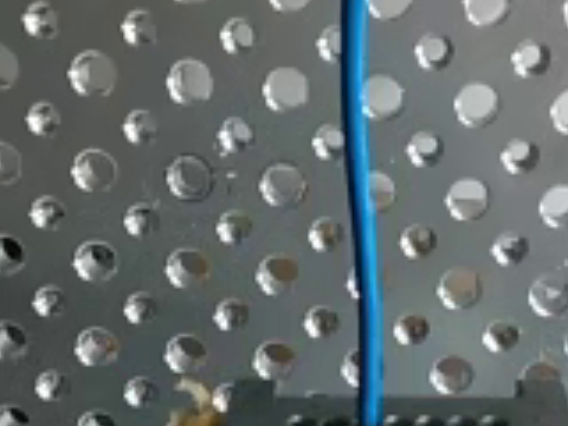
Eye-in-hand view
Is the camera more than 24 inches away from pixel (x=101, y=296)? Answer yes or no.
no
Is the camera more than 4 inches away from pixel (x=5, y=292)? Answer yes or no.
yes
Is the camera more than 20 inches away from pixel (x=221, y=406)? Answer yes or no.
no
